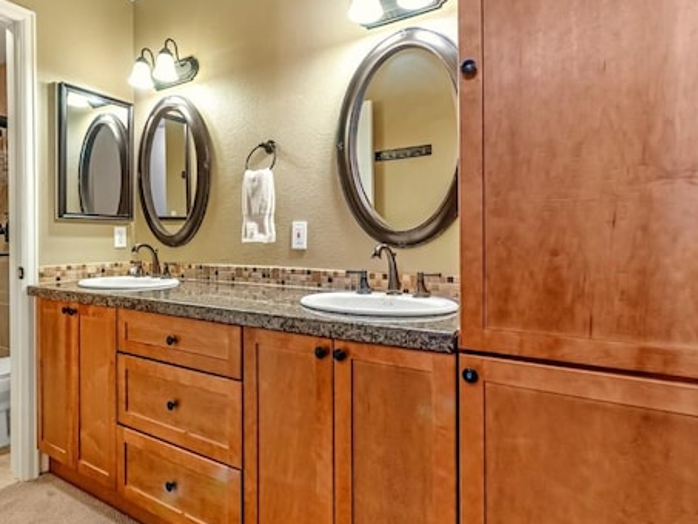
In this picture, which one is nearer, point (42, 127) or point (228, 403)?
point (228, 403)

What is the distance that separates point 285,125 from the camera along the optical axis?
1971mm

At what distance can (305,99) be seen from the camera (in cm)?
191

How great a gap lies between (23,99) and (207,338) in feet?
4.94

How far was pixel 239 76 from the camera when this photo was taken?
209 centimetres

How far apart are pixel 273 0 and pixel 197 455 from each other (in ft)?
6.21

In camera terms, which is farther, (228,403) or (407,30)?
(407,30)

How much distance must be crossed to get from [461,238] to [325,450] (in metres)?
0.65

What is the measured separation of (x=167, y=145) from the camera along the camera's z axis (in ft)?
7.59

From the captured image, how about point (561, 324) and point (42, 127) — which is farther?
point (42, 127)

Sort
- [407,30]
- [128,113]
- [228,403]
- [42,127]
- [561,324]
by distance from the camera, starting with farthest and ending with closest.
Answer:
[128,113]
[42,127]
[407,30]
[228,403]
[561,324]

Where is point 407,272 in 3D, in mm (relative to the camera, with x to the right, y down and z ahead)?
(206, 34, 1713)

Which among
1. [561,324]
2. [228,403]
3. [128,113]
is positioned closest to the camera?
[561,324]

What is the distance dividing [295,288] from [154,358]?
62 centimetres

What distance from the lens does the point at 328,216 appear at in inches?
74.0

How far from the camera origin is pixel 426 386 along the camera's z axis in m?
1.09

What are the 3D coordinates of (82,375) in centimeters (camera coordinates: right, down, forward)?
(-109, 46, 176)

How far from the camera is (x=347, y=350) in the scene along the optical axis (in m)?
1.17

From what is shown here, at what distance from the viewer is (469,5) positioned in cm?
102

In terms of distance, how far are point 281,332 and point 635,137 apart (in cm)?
91

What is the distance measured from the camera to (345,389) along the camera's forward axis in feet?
3.85

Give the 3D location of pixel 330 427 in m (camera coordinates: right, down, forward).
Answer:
(-0.05, 0.43, 1.20)

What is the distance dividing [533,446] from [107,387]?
1.47 m
